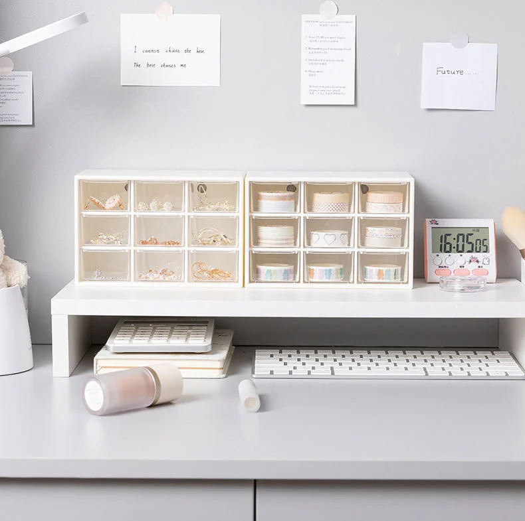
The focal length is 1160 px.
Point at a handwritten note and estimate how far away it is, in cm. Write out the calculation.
Location: (171, 50)
Opposite edges: (120, 49), (220, 50)
Apparent span = sqrt((220 - 120)^2 + (50 - 49)^2) = 100 px
Physical span: about 11.1 cm
Distance = focal length * physical span / apparent span = 1160 * 11.1 / 100 = 128.8 cm
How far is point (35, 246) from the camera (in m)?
1.325
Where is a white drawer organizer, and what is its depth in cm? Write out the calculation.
Location: (159, 224)
Opposite edges: (75, 227), (241, 229)
Apparent span = sqrt((241 - 75)^2 + (229 - 227)^2) = 166 px
Physical span: about 18.1 cm
Distance = focal length * physical span / apparent span = 1160 * 18.1 / 166 = 126.5 cm
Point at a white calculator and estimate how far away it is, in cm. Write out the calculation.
Location: (161, 336)
Opposite edges: (108, 338), (212, 333)
Apparent span = sqrt((212 - 108)^2 + (338 - 333)^2) = 104 px
Physical span: about 11.0 cm
Distance = focal length * physical span / apparent span = 1160 * 11.0 / 104 = 122.7 cm
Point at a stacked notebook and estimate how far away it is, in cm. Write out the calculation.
Location: (180, 360)
Opposite edges: (94, 364), (232, 354)
Apparent span = sqrt((232 - 94)^2 + (364 - 354)^2) = 138 px
Physical span: about 14.4 cm
Distance = focal length * physical span / apparent span = 1160 * 14.4 / 138 = 121.0 cm
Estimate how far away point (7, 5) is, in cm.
128.6
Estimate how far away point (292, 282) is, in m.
1.254
